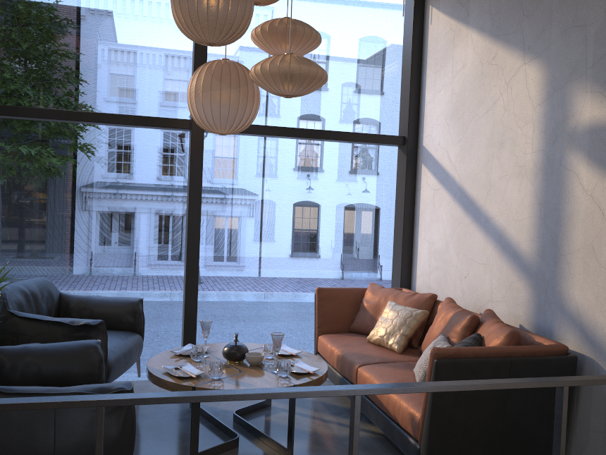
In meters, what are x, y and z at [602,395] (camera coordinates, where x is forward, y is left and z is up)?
(3.12, -1.51, -0.84)

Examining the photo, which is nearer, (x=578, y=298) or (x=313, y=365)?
(x=578, y=298)

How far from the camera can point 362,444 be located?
12.3ft

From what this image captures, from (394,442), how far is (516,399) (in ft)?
2.36

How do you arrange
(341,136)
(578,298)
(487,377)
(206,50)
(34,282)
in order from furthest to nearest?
(341,136), (206,50), (34,282), (578,298), (487,377)

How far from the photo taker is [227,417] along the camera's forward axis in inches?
162

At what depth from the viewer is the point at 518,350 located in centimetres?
315

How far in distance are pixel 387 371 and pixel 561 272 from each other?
121cm

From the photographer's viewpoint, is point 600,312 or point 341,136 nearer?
point 600,312

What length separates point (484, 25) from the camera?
4339 millimetres

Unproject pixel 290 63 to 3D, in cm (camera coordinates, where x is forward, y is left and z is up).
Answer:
(352, 7, 92)

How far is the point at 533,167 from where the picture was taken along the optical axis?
3741 millimetres

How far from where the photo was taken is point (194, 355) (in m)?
3.84

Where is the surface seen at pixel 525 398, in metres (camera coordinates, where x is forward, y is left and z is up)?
(3.17, -1.14, -0.87)

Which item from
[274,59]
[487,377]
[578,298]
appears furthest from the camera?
[274,59]

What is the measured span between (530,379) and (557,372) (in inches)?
47.4

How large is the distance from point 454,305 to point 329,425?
114 centimetres

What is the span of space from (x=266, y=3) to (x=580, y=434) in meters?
3.12

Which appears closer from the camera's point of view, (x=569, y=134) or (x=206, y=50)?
(x=569, y=134)

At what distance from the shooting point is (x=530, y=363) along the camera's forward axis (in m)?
3.14

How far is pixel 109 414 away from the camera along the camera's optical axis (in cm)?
281

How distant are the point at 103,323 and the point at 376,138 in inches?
107

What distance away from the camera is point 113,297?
4696mm
